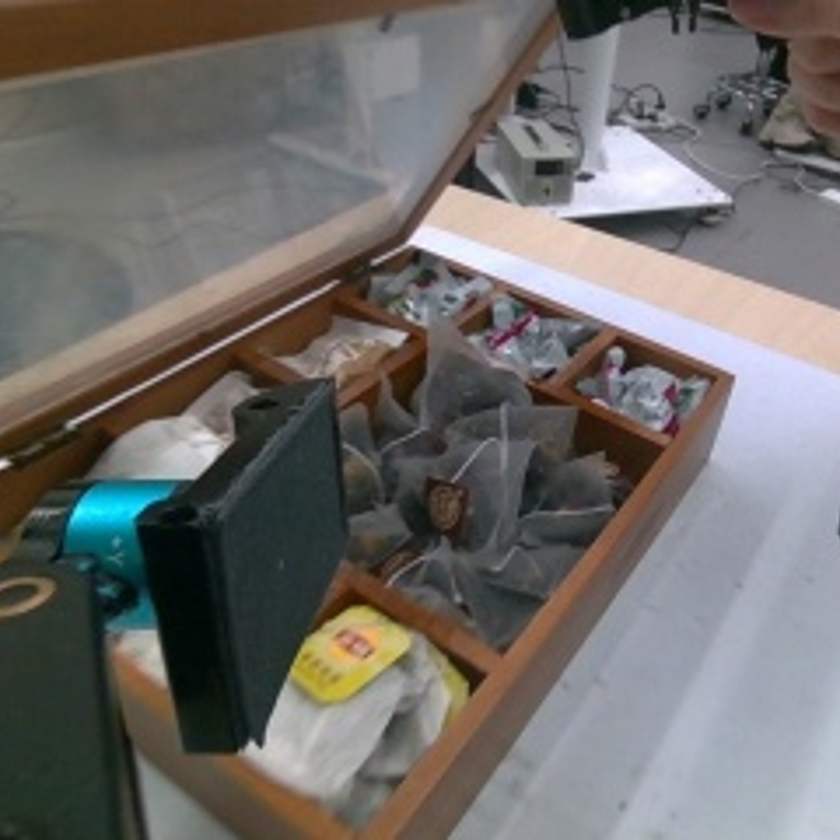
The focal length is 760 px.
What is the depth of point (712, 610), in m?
0.311
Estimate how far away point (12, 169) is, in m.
0.160
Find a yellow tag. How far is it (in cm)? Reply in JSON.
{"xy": [355, 645], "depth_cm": 22.4}
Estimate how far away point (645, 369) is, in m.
0.354
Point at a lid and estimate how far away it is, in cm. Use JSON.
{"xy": [127, 166], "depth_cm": 19.0}
